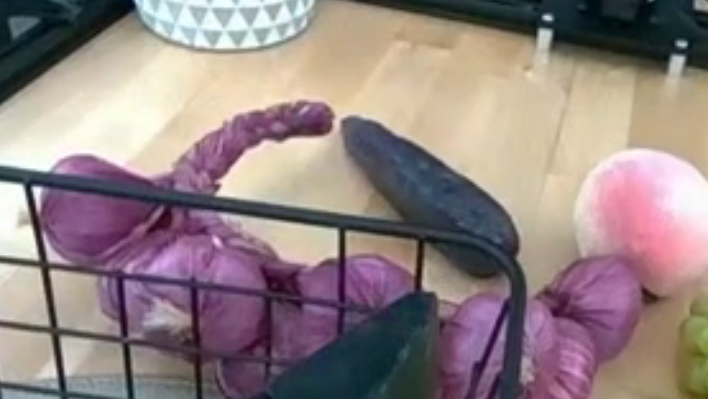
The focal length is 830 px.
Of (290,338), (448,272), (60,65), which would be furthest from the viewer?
(60,65)

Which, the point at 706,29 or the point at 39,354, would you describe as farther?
the point at 706,29

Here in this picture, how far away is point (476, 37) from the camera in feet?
2.236

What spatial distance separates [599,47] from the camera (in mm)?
659

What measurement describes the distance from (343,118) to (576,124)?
167 millimetres

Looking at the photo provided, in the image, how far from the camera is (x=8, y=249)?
1.536 feet

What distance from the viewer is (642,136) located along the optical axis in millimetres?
560

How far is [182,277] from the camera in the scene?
0.330 meters

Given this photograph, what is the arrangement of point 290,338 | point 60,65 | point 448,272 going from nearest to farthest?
point 290,338
point 448,272
point 60,65

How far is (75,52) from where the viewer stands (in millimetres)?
646

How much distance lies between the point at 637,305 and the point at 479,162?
19.2cm

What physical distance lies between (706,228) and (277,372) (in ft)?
0.708

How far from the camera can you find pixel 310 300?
303 mm

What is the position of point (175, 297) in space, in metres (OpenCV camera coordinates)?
(-0.064, 0.036, 0.324)

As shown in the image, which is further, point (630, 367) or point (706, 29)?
point (706, 29)

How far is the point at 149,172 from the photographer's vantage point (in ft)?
1.715

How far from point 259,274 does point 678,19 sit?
1.503 ft

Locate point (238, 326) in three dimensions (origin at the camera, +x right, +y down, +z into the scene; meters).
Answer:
(-0.042, 0.048, 0.329)

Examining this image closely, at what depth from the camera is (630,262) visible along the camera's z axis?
15.38 inches

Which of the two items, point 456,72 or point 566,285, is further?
point 456,72

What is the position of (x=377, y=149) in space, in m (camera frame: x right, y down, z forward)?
(0.016, -0.030, 0.501)

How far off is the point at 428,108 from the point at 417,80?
1.67 inches

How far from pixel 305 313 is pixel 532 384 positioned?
0.094 meters
